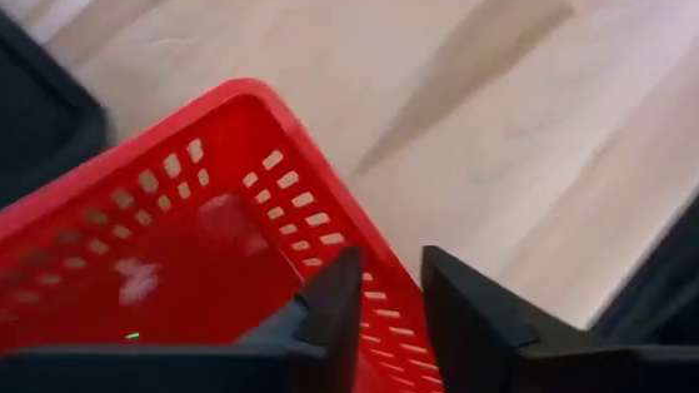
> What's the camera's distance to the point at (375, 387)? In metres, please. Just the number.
0.164
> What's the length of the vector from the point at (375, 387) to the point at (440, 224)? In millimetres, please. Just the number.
72
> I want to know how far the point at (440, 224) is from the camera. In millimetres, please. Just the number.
175
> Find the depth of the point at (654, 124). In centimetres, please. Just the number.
18.8
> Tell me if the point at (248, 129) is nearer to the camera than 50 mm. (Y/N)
N
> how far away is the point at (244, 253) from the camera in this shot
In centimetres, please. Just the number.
15.1
